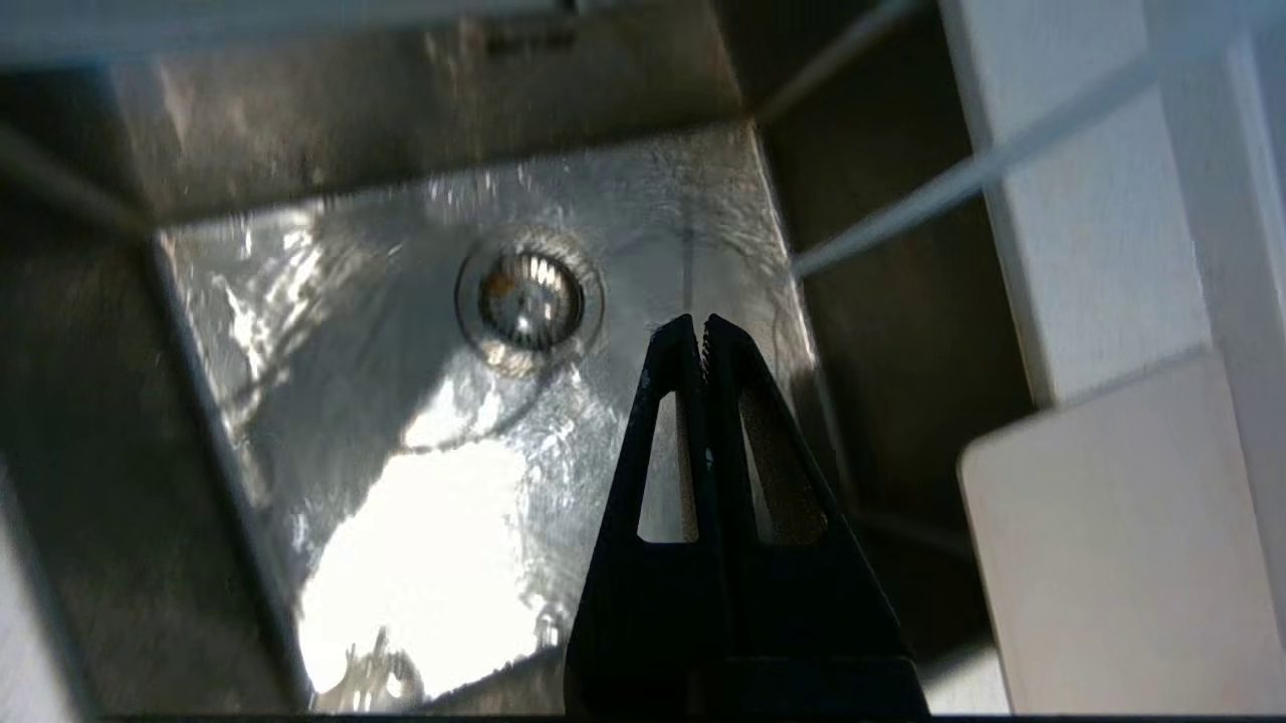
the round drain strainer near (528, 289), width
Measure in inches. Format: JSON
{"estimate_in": 4.6}

